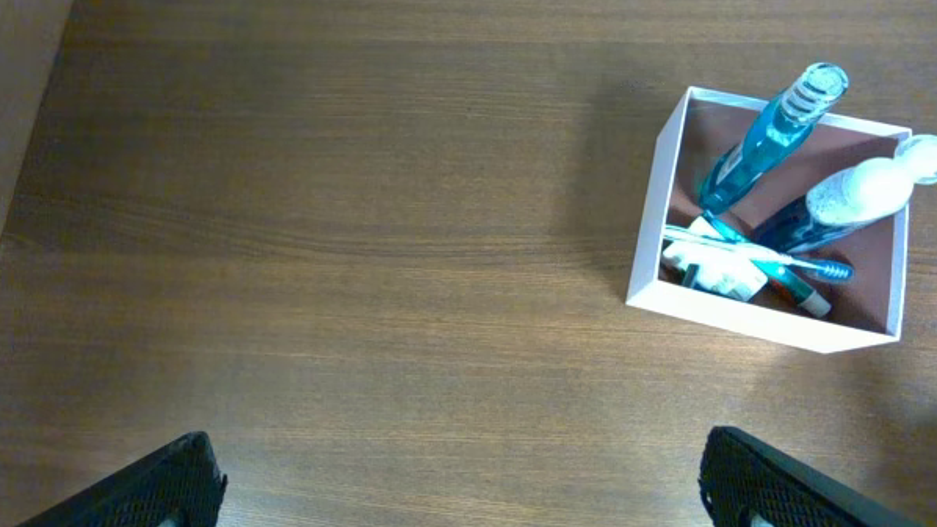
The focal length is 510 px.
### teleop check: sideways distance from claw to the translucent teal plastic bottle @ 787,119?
Right by 24.7 cm.

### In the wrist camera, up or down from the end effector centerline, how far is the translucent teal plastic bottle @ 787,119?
Up by 0.9 cm.

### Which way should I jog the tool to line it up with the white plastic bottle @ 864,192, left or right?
Right.

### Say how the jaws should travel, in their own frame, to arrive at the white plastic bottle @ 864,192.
Right by 30.7 cm, down by 4.0 cm, forward by 31.0 cm.

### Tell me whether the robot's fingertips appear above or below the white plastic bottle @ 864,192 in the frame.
Below.

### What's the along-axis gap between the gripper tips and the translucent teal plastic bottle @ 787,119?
Roughly 33.4 cm.

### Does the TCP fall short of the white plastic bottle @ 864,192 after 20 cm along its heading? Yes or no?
Yes.

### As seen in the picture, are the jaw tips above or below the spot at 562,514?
Above.

